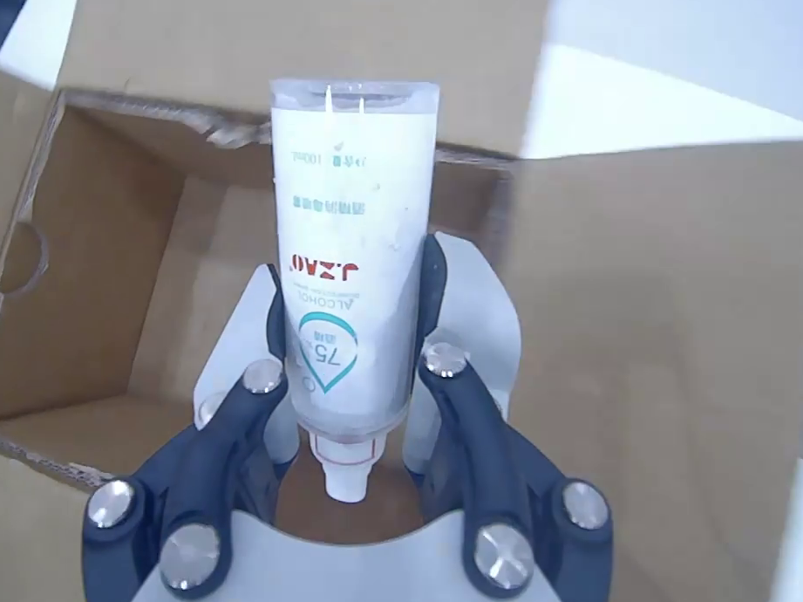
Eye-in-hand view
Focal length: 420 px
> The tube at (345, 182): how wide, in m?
0.034
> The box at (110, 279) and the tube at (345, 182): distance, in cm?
34.4
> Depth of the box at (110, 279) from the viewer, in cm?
35.2
